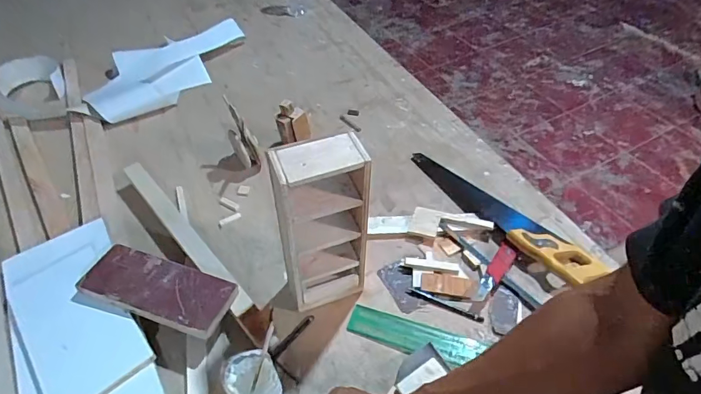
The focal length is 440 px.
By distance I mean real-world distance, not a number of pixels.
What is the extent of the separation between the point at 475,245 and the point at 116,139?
0.791 metres

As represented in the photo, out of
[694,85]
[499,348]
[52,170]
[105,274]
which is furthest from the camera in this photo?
[694,85]

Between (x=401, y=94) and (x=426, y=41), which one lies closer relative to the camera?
(x=401, y=94)

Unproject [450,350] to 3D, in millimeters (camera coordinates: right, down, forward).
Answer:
(145, 223, 639)

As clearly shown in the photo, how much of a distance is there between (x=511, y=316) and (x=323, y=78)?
810 millimetres

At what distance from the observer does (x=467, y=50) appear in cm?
233.0

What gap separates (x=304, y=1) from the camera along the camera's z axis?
1.505m

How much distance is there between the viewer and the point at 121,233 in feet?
2.769

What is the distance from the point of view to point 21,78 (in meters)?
1.125

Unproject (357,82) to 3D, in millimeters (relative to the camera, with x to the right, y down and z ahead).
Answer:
(20, -301, 1160)

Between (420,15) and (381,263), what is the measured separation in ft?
7.256

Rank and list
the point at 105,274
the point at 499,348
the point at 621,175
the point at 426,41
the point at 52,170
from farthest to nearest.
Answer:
the point at 426,41, the point at 621,175, the point at 52,170, the point at 105,274, the point at 499,348

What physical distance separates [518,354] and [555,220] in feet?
1.606

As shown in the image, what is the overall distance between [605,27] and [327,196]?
2531mm

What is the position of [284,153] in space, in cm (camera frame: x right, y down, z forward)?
(-7.8, -5.1, 51.8)

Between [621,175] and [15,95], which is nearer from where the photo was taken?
[15,95]

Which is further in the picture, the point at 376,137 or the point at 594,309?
the point at 376,137

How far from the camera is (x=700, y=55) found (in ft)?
6.769

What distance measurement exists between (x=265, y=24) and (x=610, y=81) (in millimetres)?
1617

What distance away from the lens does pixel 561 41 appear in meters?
2.336

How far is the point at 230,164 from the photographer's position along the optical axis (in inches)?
36.96

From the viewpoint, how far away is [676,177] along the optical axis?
1.671 meters

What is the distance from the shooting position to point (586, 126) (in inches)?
73.69
